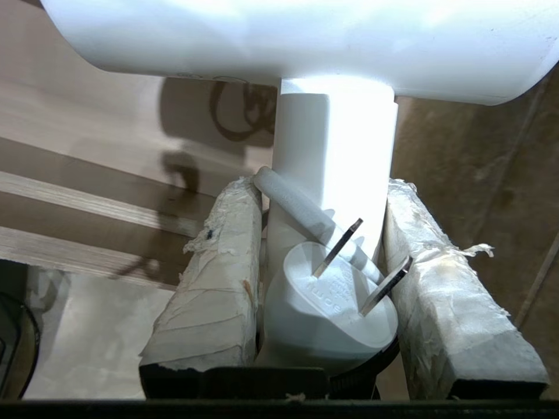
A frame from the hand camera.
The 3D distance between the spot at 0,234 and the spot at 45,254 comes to 35 mm.
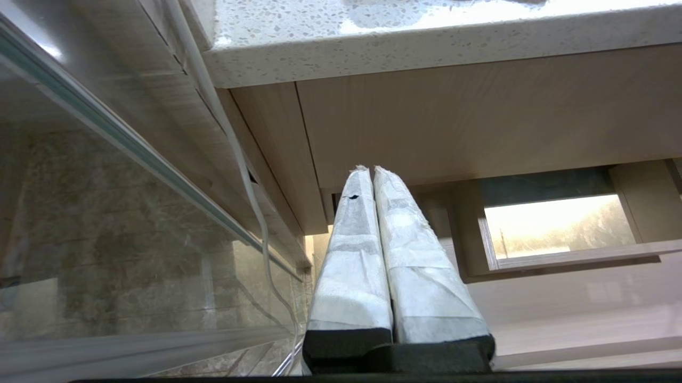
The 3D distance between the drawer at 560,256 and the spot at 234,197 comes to 565 mm.
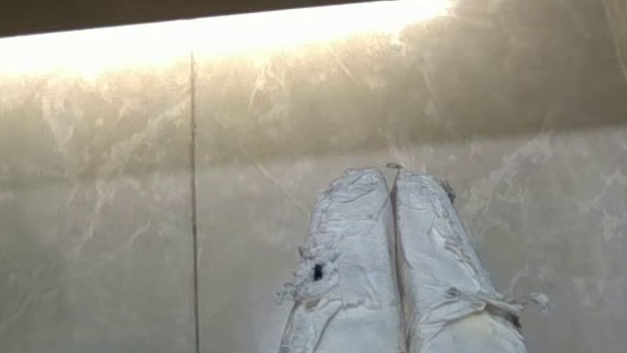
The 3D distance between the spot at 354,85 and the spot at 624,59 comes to 347 mm.
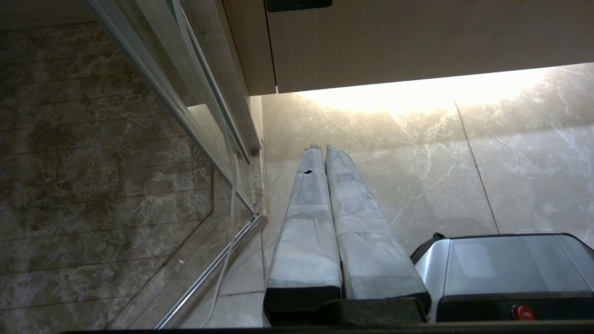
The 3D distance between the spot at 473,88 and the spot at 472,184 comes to 298 mm.
